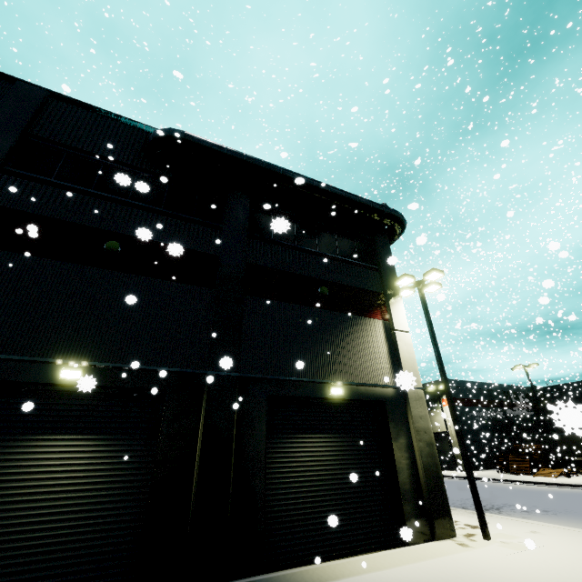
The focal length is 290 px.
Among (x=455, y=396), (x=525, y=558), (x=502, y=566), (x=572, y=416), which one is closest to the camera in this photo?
(x=572, y=416)

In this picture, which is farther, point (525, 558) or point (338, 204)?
point (338, 204)

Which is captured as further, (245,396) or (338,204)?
(338,204)

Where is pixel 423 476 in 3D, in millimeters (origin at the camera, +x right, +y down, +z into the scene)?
(4767, 6700, 10484)

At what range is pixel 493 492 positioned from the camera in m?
21.0

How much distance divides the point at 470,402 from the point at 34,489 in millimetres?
47056

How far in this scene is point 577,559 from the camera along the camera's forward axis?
25.6 feet

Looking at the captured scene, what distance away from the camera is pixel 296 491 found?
8.99m

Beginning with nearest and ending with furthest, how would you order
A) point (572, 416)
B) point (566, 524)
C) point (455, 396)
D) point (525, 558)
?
point (572, 416), point (525, 558), point (566, 524), point (455, 396)

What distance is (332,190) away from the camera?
551 inches

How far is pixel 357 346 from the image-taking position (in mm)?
12109

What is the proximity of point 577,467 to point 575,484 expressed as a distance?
1004 cm

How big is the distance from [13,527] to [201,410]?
14.4ft

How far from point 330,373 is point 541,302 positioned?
8.83 m

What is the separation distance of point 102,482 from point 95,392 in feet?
7.32

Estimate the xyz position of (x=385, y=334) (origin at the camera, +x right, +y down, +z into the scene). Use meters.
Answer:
(4.23, 1.94, 13.07)

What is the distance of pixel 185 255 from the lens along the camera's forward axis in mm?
10602

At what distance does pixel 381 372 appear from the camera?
12.0 m

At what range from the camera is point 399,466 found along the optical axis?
10477 mm

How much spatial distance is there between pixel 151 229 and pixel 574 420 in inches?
451

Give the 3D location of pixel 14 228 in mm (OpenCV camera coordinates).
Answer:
(-8192, -1843, 8609)

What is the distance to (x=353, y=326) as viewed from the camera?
12492 millimetres

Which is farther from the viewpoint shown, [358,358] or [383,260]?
[383,260]
